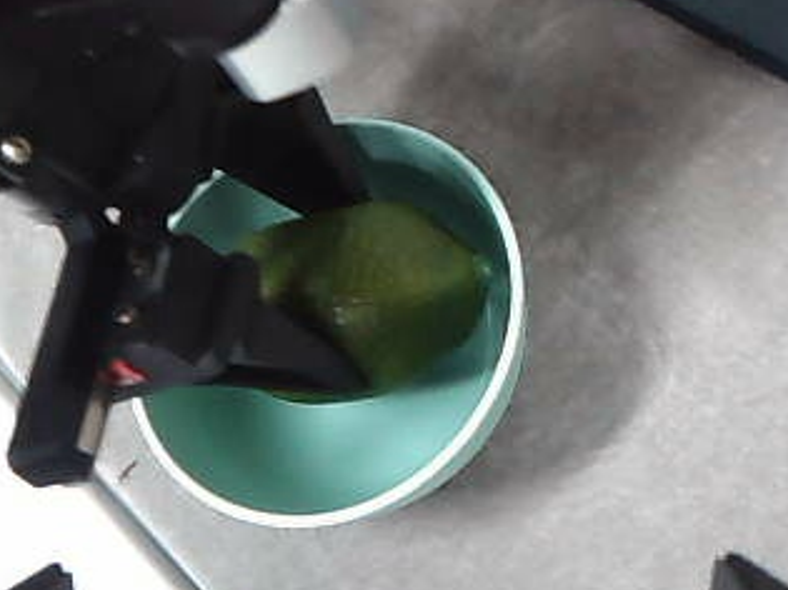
The dull olive-green avocado: how wide? Report lengths in centimeters. Digits only. Answer: 5.5
If I'm looking through this camera, how far away is the pale teal ceramic bowl? Report lengths in centimeters. Digits only. Answer: 34.2
